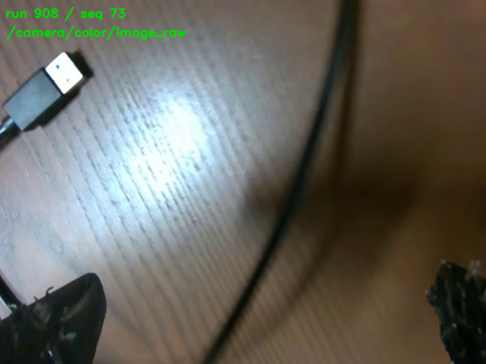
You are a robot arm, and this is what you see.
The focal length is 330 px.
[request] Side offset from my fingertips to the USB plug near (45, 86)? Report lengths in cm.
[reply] Left: 9.0 centimeters
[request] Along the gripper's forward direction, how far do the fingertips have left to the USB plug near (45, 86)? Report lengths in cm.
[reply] 6.7 centimeters
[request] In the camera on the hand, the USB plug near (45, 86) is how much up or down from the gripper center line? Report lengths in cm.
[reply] Up: 5.1 centimeters
